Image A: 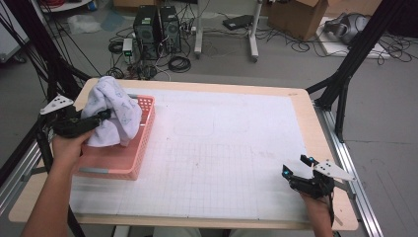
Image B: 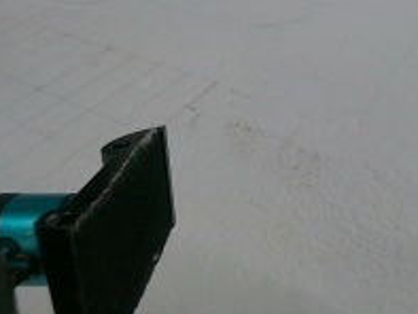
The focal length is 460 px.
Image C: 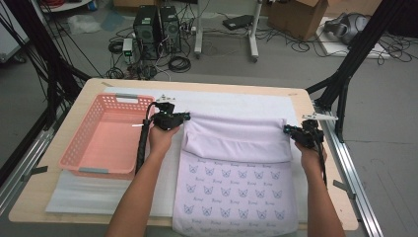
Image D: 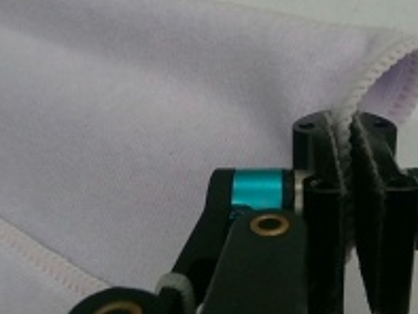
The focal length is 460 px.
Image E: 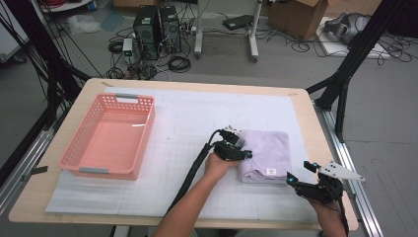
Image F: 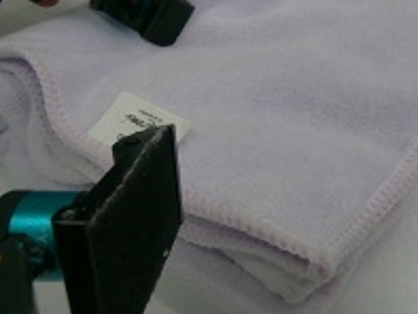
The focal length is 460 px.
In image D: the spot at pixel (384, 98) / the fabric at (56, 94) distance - 0.131 m.
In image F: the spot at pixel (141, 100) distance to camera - 0.185 m.
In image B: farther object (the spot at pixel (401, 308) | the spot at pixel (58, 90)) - The spot at pixel (58, 90).
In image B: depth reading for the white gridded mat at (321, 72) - 0.230 m.
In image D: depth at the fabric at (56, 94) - 0.200 m.
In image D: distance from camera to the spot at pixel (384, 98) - 0.154 m.
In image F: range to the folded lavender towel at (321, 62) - 0.185 m.
